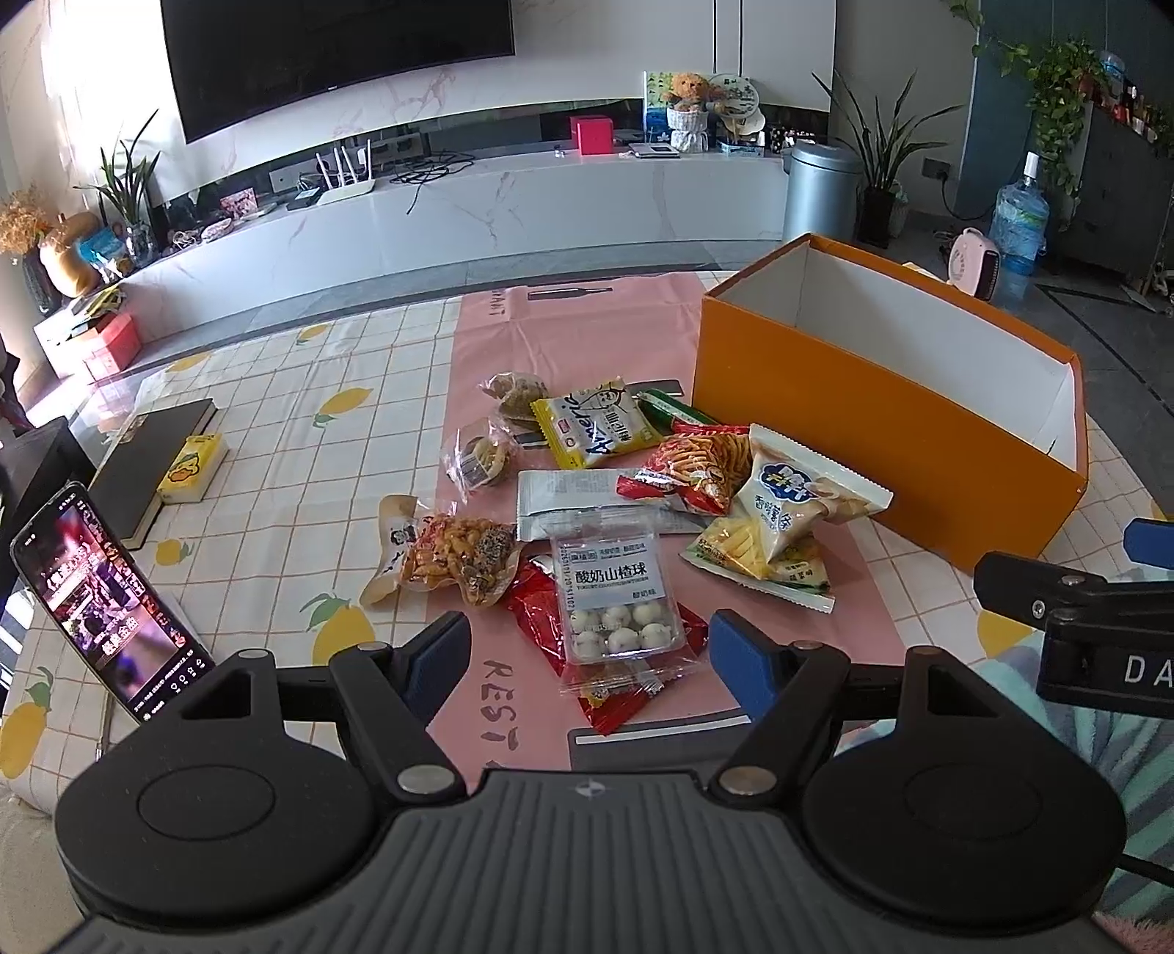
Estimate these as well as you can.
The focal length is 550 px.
<question>Would carrying the phone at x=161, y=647 to the dark book move it farther from the camera or closer to the camera?</question>
<answer>farther</answer>
<question>Down or up in the picture: which way must the phone go to end up at the yellow packet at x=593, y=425?</question>
<answer>up</answer>
<question>Is the yellow packet thinner than 7 inches in width?</question>
<answer>yep</answer>
<question>Across the image, toward the red strip-snack bag at x=532, y=597, which way does the dark book need to go? Left or right?</question>
<answer>right</answer>
<question>The yellow packet stays put; if you carried the dark book there, would you move it right or left across the image?</question>
<answer>right</answer>
<question>For the red strip-snack bag at x=532, y=597 to reach the location of the phone at x=161, y=647, what distances along the camera's left/right, up/down and forward/back are needed?</question>
<answer>left: 9.1 inches; down: 1.4 inches; back: 2.5 inches</answer>
<question>In the displayed image, does the phone lie down or up relative to the dark book?</question>
<answer>down</answer>
